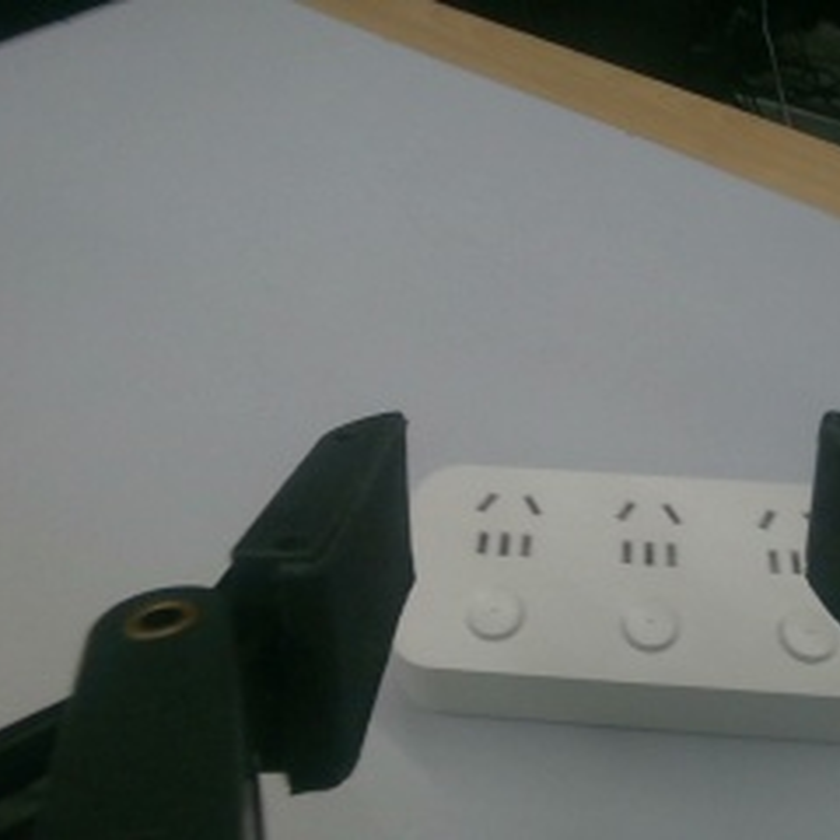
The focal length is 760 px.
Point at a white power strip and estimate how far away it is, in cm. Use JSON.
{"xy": [617, 607], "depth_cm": 20.9}
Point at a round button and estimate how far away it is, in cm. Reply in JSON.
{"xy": [491, 617], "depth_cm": 20.6}
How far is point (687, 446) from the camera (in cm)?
28.6
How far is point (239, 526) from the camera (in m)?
0.264
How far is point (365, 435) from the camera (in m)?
0.096
